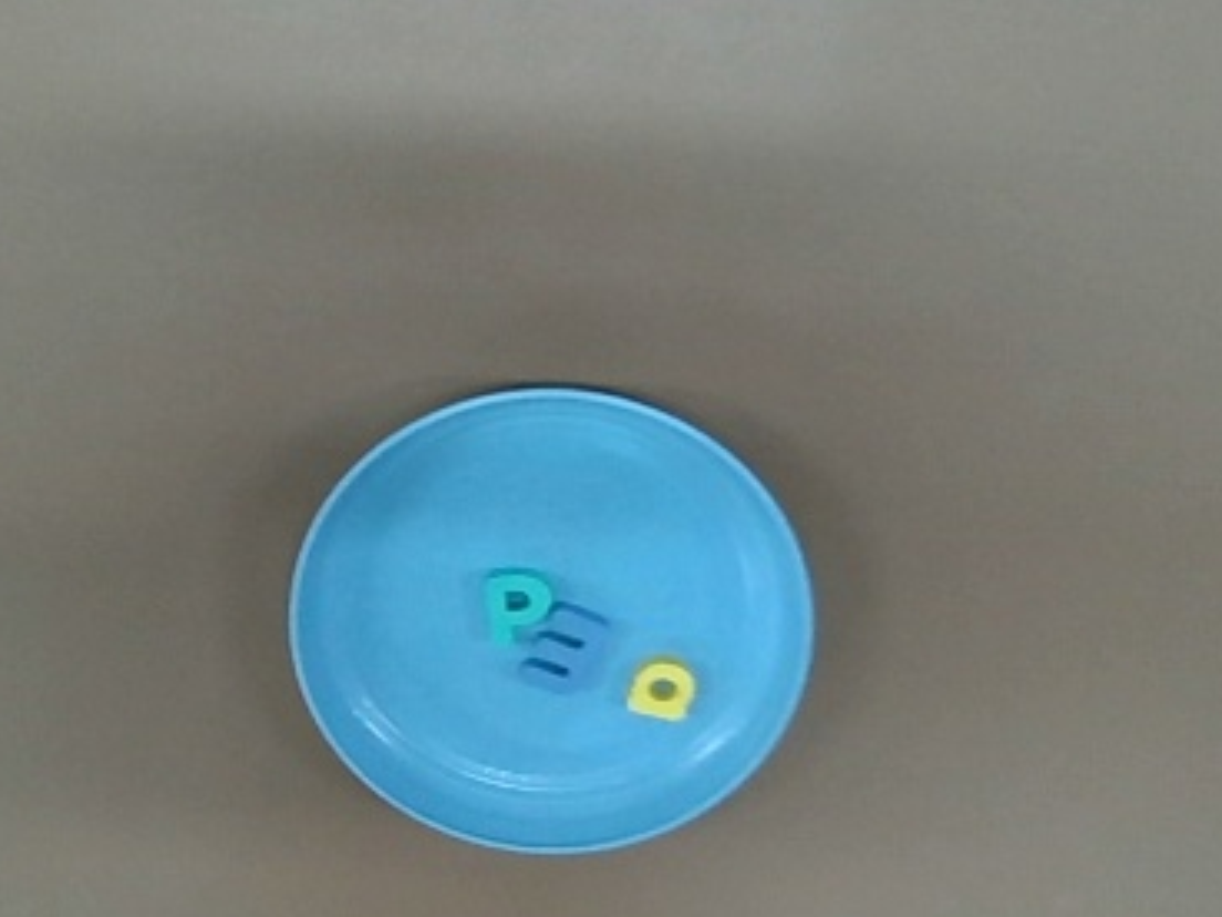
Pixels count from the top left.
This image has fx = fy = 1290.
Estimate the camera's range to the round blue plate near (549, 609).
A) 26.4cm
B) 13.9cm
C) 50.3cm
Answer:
C
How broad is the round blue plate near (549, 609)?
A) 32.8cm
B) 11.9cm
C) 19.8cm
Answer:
C
